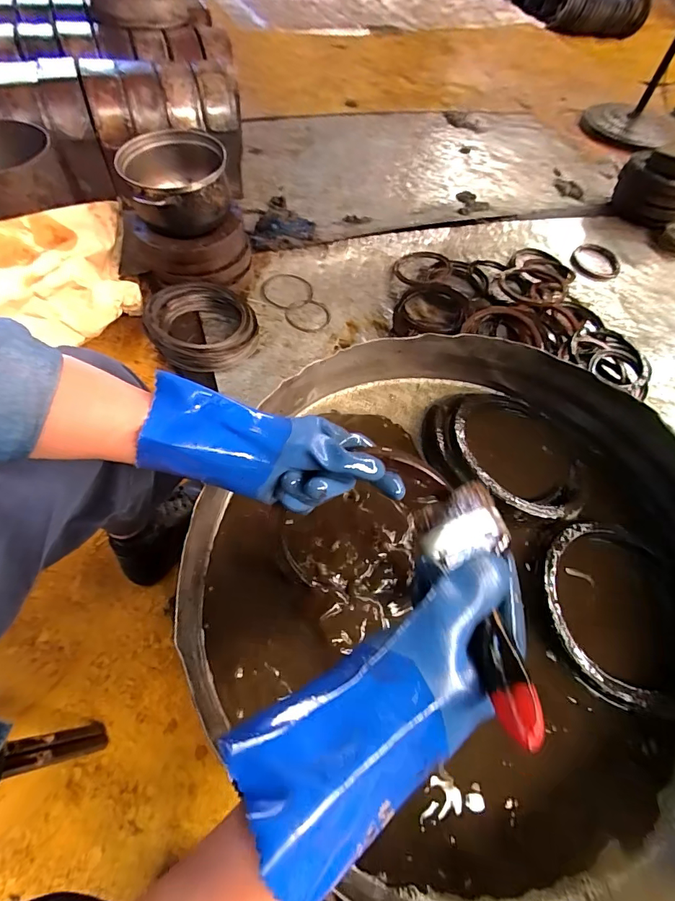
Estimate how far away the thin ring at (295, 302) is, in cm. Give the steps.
Opposite edges: (260, 292), (313, 292)
True size ≈ 13.1 cm
Apparent size = 313 - 260 = 53 px
Focal length ≈ 420 px
Distance from the camera = focal length × true size / apparent size = 420 × 13.1 / 53 = 103.8 cm
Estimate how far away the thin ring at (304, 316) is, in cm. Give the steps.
Opposite edges: (284, 316), (331, 316)
True size ≈ 11.2 cm
Apparent size = 331 - 284 = 47 px
Distance from the camera = focal length × true size / apparent size = 420 × 11.2 / 47 = 100.1 cm
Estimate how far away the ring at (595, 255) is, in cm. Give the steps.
Opposite edges: (569, 262), (619, 262)
True size ≈ 14.2 cm
Apparent size = 619 - 569 = 50 px
Distance from the camera = focal length × true size / apparent size = 420 × 14.2 / 50 = 119.3 cm
